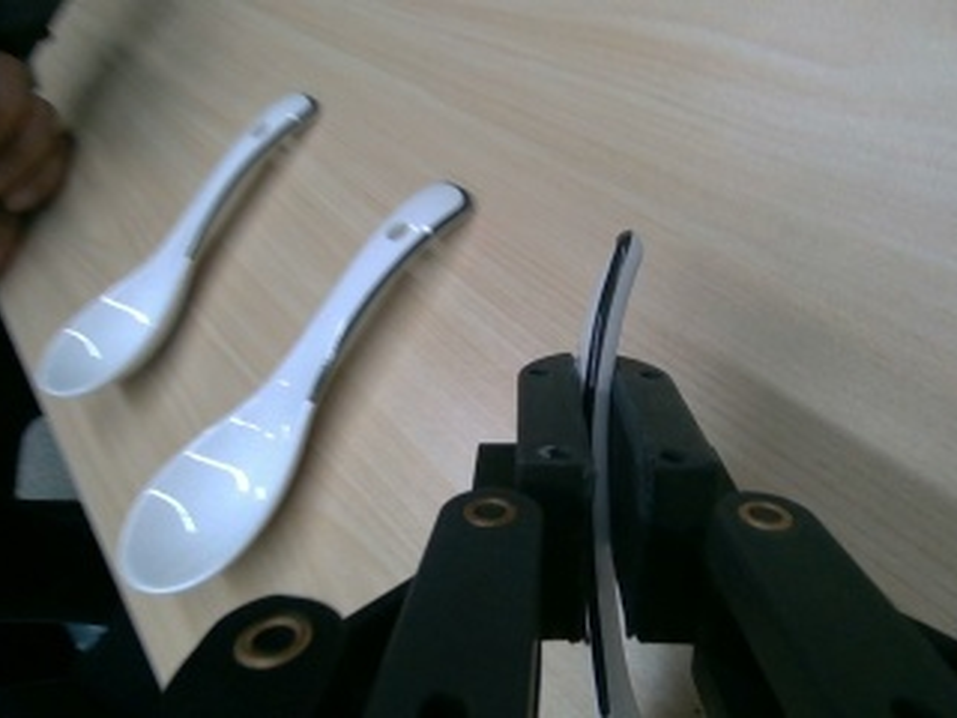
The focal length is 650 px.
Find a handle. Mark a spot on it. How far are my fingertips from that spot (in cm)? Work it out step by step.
Where the fingertips would meet: pixel (573, 396), depth ≈ 11.2 cm
Handle: pixel (291, 112), depth ≈ 22.2 cm
Ahead = object depth - fingertip depth = 22.2 - 11.2 = 11.0 cm
Right of the fingertips ≈ -8.8 cm
Down from the fingertips ≈ -9.1 cm
Total distance = √(ahead² + right² + down²) = √(11.0² + (-8.8)² + (-9.1)²) = 16.8 cm
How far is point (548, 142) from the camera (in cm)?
16.9
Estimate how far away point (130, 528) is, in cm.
17.6
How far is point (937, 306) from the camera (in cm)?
11.3
